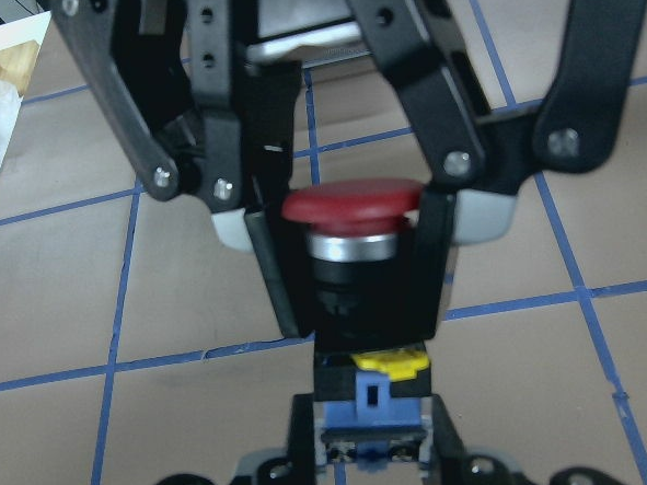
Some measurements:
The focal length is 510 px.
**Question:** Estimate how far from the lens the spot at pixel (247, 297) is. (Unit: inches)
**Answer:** ~21.4 in.

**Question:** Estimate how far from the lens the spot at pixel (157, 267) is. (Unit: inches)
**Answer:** ~23.3 in.

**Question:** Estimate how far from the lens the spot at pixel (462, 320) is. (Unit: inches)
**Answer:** ~18.7 in.

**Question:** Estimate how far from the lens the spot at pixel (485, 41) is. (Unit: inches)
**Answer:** ~25.5 in.

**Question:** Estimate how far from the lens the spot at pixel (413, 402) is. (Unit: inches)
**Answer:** ~5.0 in.

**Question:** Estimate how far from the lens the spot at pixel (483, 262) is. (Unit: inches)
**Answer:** ~19.7 in.

